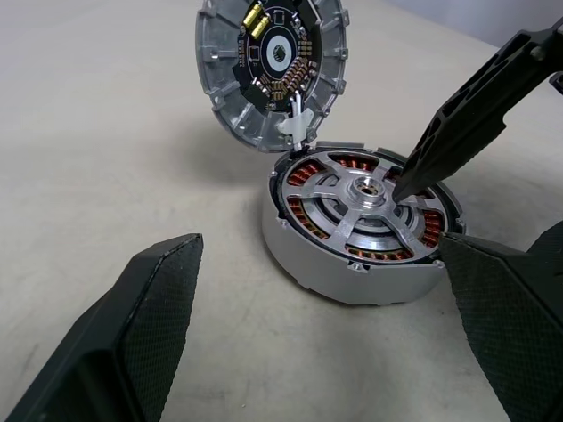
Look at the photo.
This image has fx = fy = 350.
Depth comparison between the lid at 268,65 and the point at 526,343: which is farther?
Options: the point at 526,343 | the lid at 268,65
Answer: the lid at 268,65
Please compute the straight-line distance between the point at 132,322 and the motor housing at 309,256.
Options: 5.0 inches | 2.4 inches
Answer: 2.4 inches
Depth-wise, the point at 132,322 or the motor housing at 309,256: which comes first?
Options: the motor housing at 309,256 | the point at 132,322
Answer: the point at 132,322
Which is farther away in this picture, the point at 491,123 or the point at 507,366?
Options: the point at 491,123 | the point at 507,366
Answer: the point at 491,123
From the camera, how far is the spoked rotor at 368,198?
Options: 3.2 inches | 4.8 inches
Answer: 4.8 inches
1 inch — is the point at 516,276 closer than that to the camera?
Options: Yes | No
Answer: No
Range to the point at 322,87?
Options: 5.4 inches | 2.6 inches
Answer: 5.4 inches
